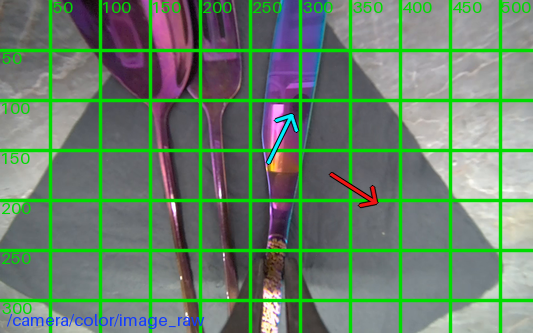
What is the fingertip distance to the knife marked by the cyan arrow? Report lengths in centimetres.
~7.2 cm

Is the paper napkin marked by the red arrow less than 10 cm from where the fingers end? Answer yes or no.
Yes

